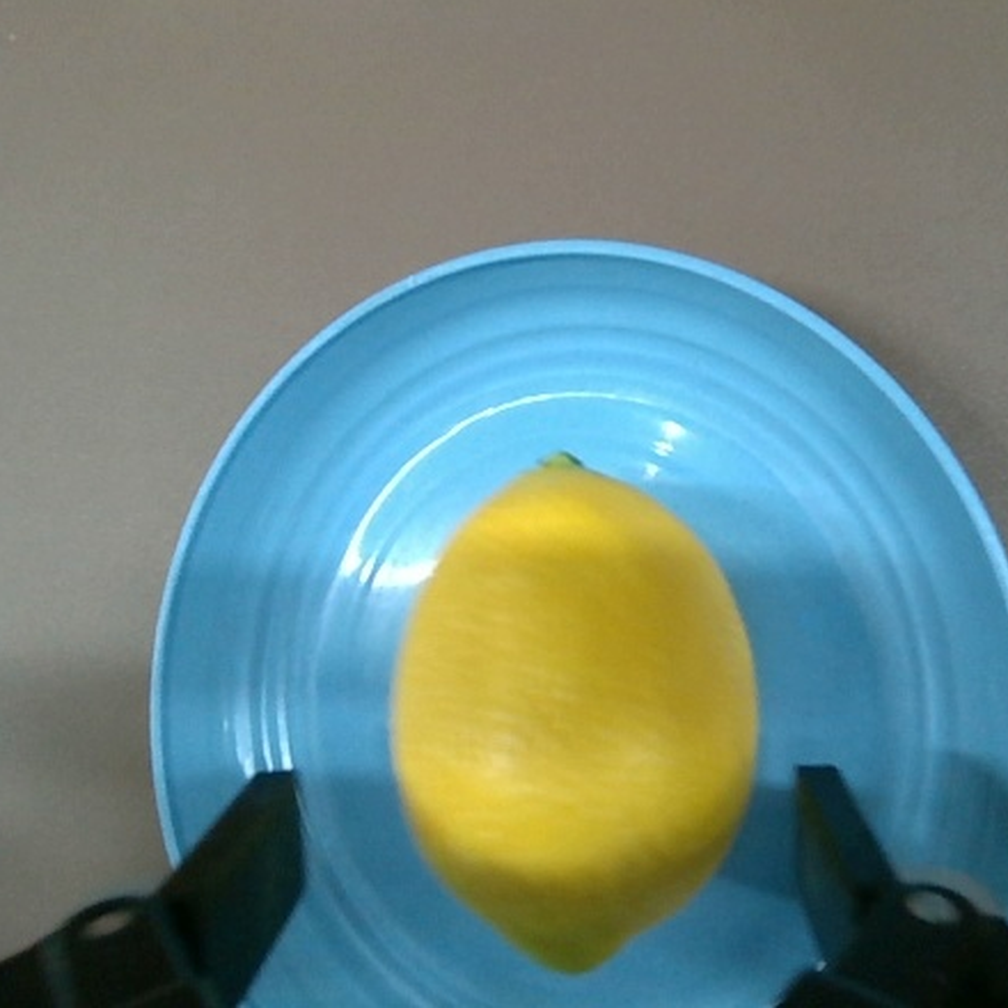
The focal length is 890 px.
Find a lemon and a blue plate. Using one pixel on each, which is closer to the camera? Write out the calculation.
Lemon: pixel (573, 681), depth ~ 13.8 cm
Blue plate: pixel (656, 365), depth ~ 18.8 cm
Comparison: 13.8 < 18.8
Closer: lemon
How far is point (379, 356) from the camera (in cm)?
20.5
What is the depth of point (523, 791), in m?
0.134
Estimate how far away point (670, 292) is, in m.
0.179
